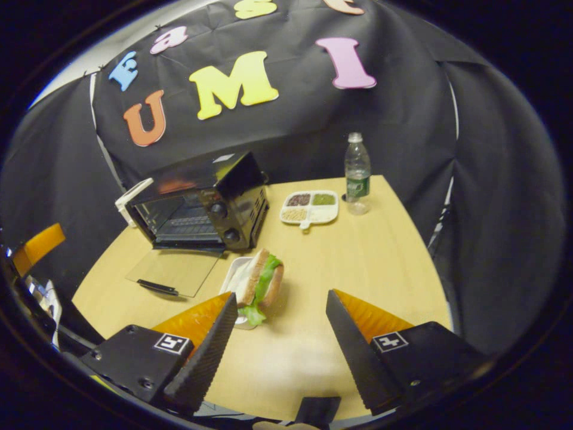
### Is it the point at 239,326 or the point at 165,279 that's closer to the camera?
The point at 239,326 is nearer the lens.

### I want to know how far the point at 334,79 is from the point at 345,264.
That's roughly 25.7 inches.

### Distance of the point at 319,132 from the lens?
Roughly 25.1 inches.

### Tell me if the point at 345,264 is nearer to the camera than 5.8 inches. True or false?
false

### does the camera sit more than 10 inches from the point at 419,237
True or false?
true

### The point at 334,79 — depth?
Approximately 19.3 inches.

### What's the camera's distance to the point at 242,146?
Depth: 28.4 inches.

